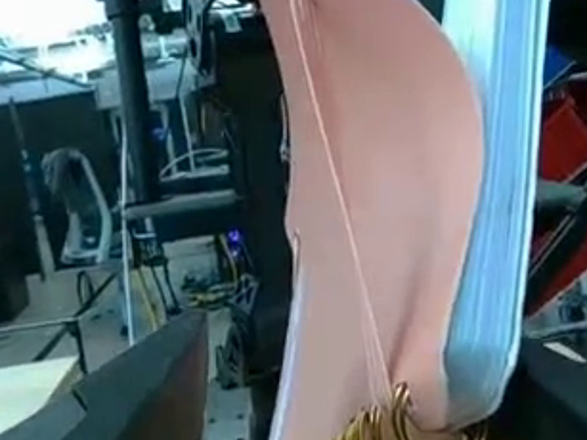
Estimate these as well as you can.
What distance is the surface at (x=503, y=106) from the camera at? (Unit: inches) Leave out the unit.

3.1

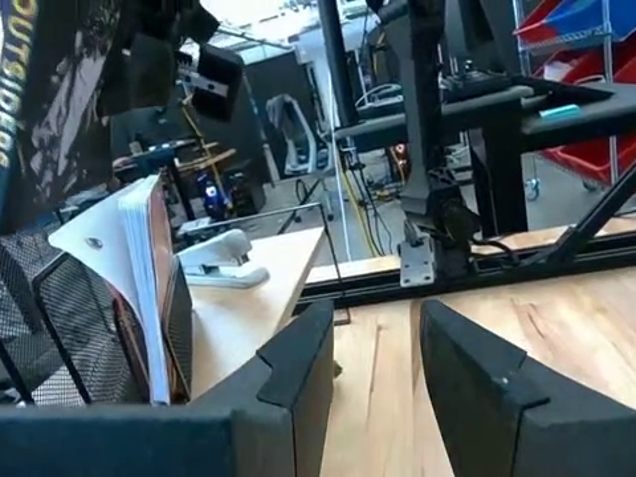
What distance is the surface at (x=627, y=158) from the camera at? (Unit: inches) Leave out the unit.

70.8

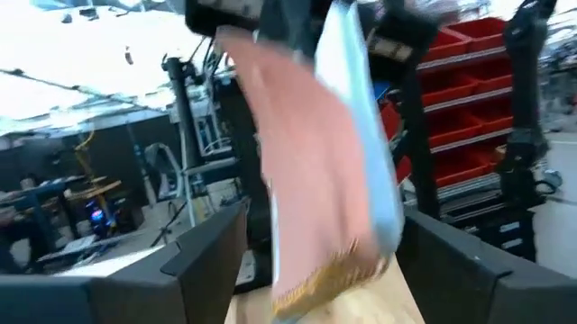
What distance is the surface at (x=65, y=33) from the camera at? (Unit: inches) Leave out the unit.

133.8

